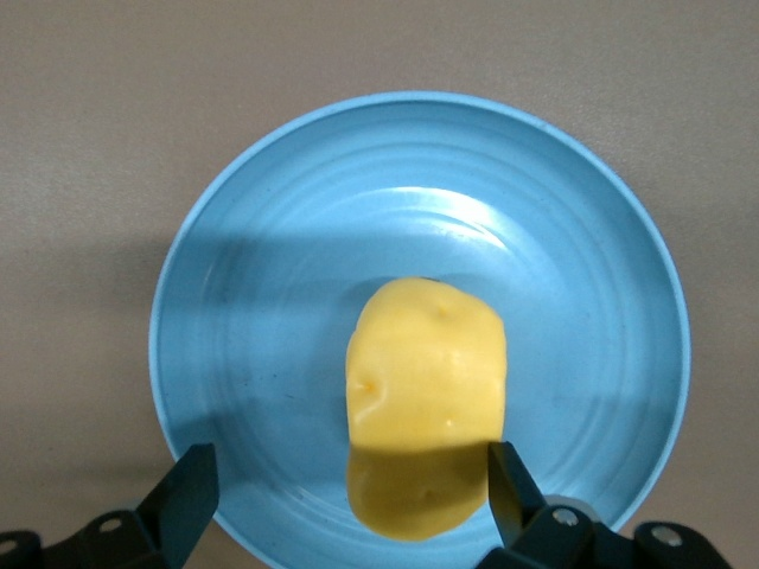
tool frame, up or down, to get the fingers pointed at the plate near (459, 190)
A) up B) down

A

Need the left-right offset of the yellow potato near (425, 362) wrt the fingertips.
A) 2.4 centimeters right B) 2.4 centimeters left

A

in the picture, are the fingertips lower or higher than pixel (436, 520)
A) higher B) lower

A

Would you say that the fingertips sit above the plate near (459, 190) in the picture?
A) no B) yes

A

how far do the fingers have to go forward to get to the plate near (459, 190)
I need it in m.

0.018 meters

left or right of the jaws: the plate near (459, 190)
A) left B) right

B

